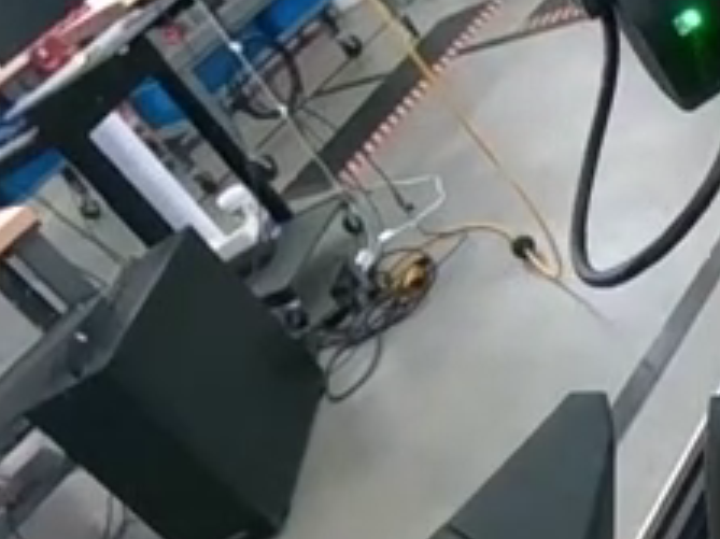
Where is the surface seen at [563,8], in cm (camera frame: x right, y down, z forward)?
(80.7, -103.6, 405.3)

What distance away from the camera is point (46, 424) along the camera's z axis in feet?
7.703

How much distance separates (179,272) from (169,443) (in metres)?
0.449

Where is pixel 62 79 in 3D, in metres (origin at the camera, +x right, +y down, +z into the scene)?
(-0.822, -0.545, 3.185)

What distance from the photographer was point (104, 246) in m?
3.538

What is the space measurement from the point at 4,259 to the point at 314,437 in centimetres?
96.9

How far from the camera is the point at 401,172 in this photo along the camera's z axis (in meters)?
3.719

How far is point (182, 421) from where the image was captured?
233.4cm

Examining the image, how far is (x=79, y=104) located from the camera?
3.247 meters

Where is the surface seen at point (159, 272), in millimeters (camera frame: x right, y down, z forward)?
(-444, 6, 2545)

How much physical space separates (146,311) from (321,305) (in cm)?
82.4

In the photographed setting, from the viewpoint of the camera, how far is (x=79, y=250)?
3.507 metres

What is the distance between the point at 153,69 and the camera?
3.390 metres

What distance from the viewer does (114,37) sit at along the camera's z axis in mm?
3298

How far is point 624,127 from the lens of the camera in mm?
2966

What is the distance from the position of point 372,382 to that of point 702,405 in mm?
1055

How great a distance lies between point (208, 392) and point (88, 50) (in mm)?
1326

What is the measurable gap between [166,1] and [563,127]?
125.5cm
